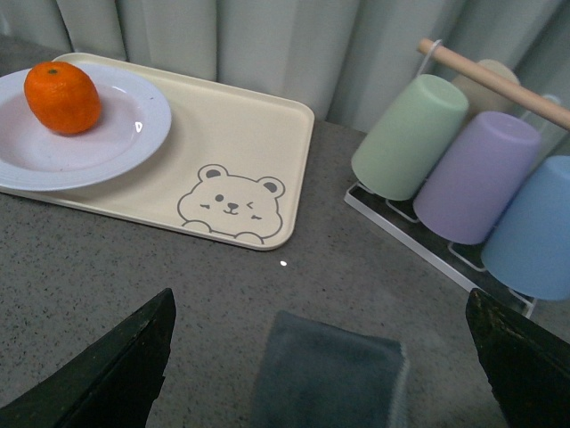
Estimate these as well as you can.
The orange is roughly 7.1 centimeters across.
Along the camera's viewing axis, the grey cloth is 28.5 centimeters out.
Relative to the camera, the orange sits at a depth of 38.0 centimeters.
